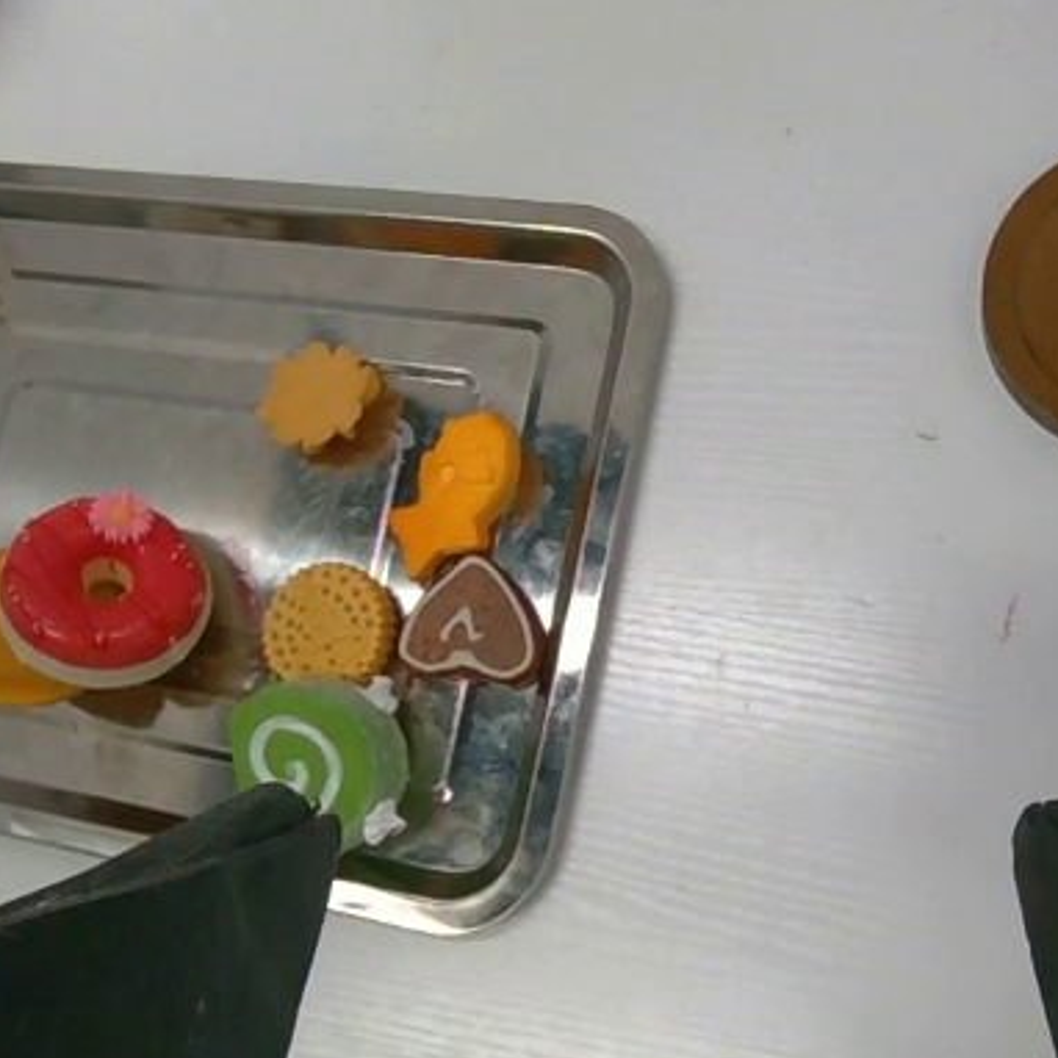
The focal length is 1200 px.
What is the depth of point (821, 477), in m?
0.405
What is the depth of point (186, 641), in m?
0.419
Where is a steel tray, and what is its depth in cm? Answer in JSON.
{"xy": [186, 278], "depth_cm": 46.4}
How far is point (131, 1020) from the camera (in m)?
0.097
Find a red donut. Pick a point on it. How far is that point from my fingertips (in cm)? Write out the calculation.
Where the fingertips would meet: at (668, 800), depth ≈ 14.9 cm
Red donut: at (106, 577), depth ≈ 41.9 cm
Forward = object depth − fingertip depth = 41.9 − 14.9 = 27.0 cm
Right of the fingertips ≈ -20.2 cm
Down from the fingertips ≈ -4.5 cm
Distance = √(forward² + right² + down²) = √(27.0² + (-20.2)² + (-4.5)²) = 34.0 cm
